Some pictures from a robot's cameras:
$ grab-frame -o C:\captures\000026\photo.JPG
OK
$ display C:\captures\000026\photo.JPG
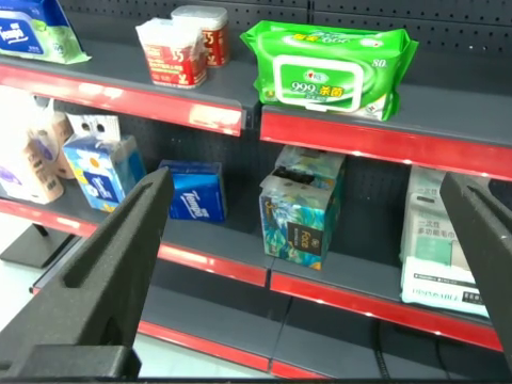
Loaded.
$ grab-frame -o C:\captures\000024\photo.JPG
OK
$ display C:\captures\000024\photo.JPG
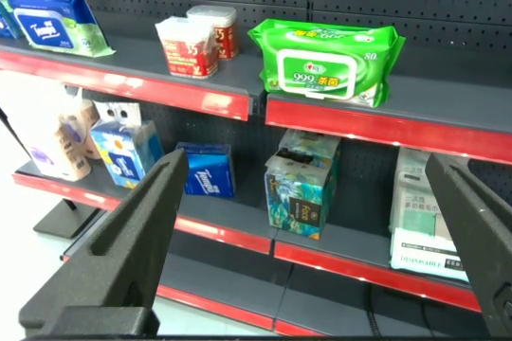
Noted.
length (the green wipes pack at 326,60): 184mm
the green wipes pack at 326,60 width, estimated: 104mm
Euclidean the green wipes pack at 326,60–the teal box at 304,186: 279mm
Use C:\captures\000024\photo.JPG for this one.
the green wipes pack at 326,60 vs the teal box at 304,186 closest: the green wipes pack
